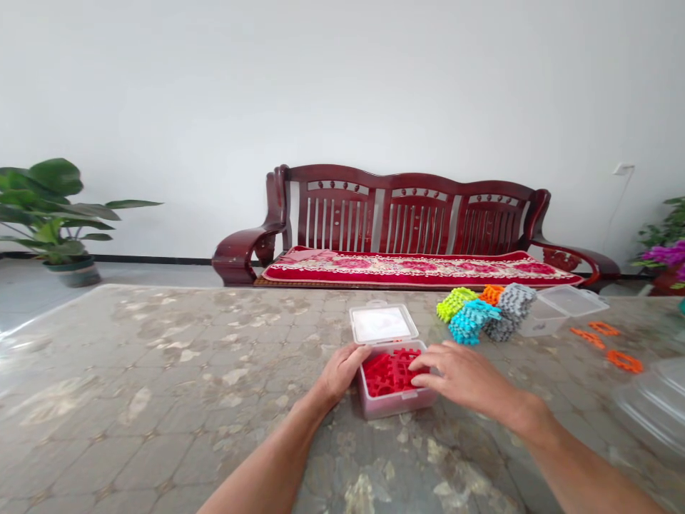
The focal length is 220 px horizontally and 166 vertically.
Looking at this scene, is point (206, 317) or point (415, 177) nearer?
point (206, 317)

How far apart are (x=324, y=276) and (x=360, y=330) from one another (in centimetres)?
60.8

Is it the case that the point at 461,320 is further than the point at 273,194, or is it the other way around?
the point at 273,194

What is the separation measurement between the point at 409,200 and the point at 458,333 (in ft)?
3.646

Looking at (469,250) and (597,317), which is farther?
(469,250)

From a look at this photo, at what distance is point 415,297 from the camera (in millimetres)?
646

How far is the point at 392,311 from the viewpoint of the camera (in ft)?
1.510

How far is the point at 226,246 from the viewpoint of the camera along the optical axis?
97.7cm

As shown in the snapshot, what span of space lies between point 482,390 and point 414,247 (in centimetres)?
125.3

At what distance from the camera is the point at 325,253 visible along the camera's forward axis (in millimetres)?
1366

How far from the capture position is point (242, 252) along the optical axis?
0.960 m

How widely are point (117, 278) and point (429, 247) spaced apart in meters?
1.980

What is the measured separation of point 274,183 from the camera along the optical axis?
1.296 m

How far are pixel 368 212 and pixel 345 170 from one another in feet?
1.107

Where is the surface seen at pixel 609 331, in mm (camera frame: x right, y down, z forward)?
(710, 269, 482)

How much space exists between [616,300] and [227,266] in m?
1.440

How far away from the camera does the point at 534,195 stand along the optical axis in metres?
1.257

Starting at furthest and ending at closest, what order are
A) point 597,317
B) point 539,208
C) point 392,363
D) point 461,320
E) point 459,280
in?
1. point 539,208
2. point 459,280
3. point 597,317
4. point 461,320
5. point 392,363

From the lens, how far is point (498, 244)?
139.1 centimetres

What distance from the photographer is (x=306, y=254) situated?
4.303 feet

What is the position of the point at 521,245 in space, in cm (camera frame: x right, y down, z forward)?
(124.4, -10.3, 136.9)

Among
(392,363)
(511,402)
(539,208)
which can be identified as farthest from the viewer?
(539,208)

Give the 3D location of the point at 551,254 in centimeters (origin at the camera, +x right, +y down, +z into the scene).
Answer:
(129.1, -1.7, 117.7)
